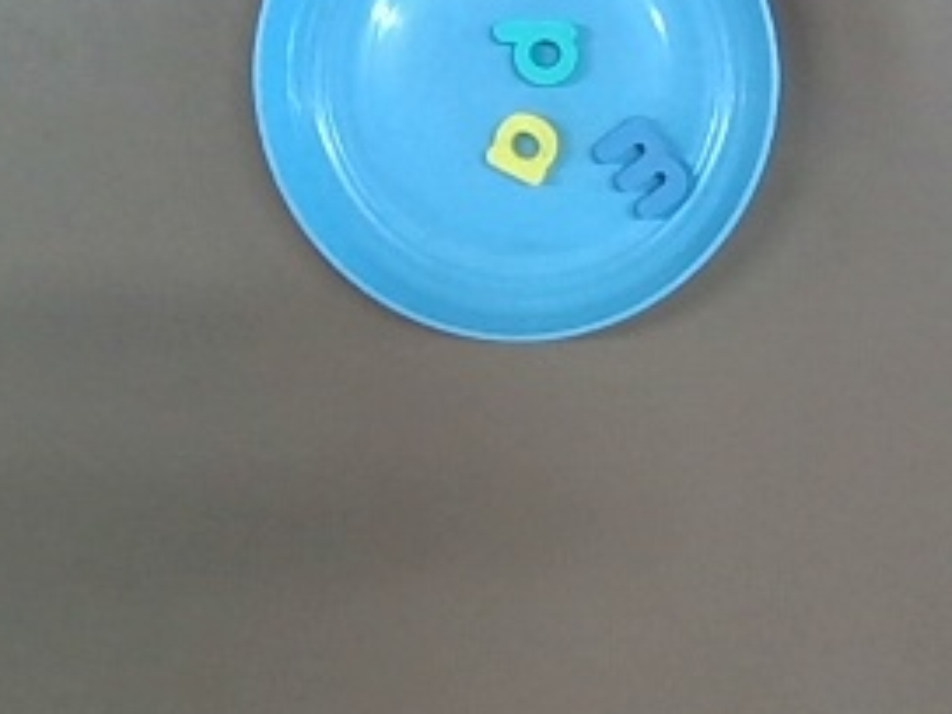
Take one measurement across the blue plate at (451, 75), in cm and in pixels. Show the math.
Real size ≈ 19.7 cm
Endpoints: (253, 75), (778, 75)
Apparent size = 778 - 253 = 525 px
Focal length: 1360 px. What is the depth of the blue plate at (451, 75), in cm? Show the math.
Depth = focal length · real size / apparent size = 1360 · 19.7 / 525 = 51.0 cm
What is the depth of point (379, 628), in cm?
56.3
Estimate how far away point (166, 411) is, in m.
0.555
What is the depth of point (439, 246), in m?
0.533
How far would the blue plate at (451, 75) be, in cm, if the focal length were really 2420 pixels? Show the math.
Depth = focal length · real size / apparent size = 2420 · 19.7 / 525 = 90.8 cm
